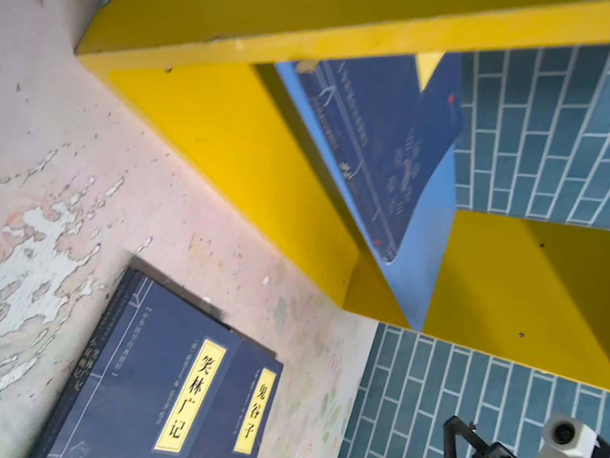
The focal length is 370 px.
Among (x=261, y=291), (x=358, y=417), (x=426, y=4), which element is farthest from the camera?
(x=358, y=417)

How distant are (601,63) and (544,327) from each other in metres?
0.34

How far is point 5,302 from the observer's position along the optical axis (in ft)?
0.63

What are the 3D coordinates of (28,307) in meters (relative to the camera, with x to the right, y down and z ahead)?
(-0.162, 0.043, 0.203)

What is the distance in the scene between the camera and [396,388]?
34.15 inches

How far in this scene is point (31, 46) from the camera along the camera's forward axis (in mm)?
196

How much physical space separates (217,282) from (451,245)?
402 mm

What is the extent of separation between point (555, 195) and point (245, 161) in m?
0.74

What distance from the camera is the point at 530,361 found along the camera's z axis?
48.9cm

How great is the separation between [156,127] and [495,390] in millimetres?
846

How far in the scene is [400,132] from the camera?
0.800 ft

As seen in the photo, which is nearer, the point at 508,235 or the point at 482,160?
the point at 508,235

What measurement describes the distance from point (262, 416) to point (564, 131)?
65.2 cm

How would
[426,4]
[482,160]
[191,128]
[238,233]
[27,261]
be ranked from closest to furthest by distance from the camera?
[426,4], [27,261], [191,128], [238,233], [482,160]

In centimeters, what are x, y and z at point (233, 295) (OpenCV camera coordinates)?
(-7.5, 6.7, 37.1)

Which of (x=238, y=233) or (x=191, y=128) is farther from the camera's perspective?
(x=238, y=233)

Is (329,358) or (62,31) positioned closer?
(62,31)

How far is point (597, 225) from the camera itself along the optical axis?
0.84 meters

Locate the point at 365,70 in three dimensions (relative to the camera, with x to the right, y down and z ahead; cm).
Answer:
(2.9, -7.1, 19.2)

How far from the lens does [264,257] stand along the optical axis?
0.41 metres

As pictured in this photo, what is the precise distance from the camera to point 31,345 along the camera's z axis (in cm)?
20.5

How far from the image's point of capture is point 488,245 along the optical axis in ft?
1.87

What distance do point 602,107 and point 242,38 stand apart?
65.8cm
